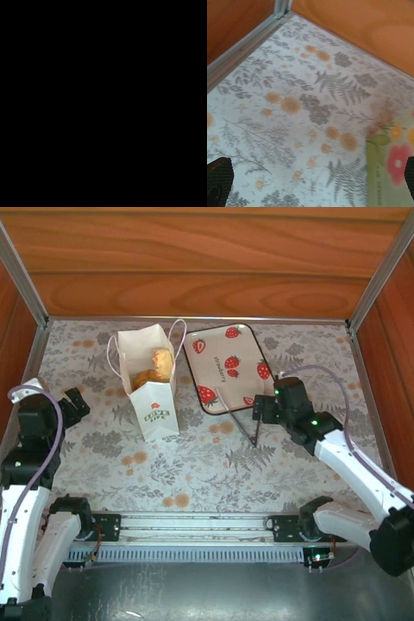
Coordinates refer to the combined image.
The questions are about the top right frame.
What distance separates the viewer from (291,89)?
0.415 meters

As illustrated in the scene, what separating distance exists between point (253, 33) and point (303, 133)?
1.121 ft

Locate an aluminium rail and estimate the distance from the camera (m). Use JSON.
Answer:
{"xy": [227, 62], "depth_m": 0.423}

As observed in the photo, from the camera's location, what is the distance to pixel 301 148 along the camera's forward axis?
1.141 ft

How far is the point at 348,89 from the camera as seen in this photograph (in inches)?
18.34

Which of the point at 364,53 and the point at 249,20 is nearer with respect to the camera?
the point at 249,20

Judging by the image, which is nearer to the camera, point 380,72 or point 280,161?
point 280,161

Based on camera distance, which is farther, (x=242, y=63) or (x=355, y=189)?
(x=242, y=63)

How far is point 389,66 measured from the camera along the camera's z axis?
57.5 centimetres

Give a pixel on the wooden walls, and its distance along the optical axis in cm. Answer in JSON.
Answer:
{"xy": [213, 24], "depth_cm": 37.7}

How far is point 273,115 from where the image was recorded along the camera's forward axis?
368 millimetres

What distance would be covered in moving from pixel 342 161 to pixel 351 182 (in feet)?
0.134

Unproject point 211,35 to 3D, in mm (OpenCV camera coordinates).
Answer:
(-210, -144, 387)

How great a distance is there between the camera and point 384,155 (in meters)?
0.318

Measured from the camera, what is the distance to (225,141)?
0.315 meters

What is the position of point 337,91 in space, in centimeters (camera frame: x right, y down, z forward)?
(6.8, -3.0, 45.2)

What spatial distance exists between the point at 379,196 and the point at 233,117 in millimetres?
295

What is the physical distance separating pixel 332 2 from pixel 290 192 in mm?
527

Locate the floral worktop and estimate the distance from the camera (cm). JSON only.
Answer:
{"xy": [283, 109], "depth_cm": 38.2}

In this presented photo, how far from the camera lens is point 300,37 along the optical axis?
520 millimetres
